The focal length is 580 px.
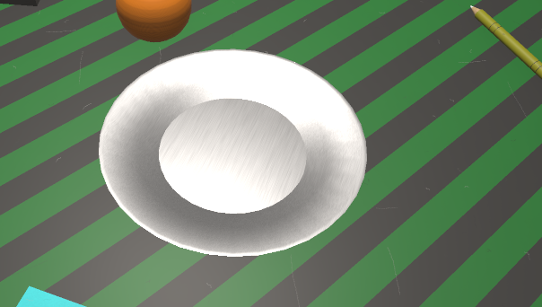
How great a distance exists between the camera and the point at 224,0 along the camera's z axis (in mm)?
568

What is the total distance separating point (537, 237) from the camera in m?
0.424

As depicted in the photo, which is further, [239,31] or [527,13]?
[527,13]

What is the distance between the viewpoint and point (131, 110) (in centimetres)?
44.7

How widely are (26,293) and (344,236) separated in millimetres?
213

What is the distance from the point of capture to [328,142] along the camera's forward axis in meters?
0.449

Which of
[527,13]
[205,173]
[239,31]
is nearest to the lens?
[205,173]

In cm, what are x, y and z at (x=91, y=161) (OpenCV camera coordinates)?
(-13.7, 0.6, 43.2)

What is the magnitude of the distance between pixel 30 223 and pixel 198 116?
6.01 inches

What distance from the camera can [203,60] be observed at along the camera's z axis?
48.6cm

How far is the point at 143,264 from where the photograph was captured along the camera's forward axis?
0.383 meters

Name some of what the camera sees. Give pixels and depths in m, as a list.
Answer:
- plate (232, 153): 0.444 m
- pen (528, 58): 0.534 m

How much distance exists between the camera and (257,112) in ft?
1.549

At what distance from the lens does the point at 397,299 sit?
0.384 m

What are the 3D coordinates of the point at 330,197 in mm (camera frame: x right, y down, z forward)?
(42, 31, 411)

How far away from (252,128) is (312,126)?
0.156ft

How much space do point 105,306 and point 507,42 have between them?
42.2 cm

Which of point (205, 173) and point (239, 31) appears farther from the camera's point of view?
point (239, 31)
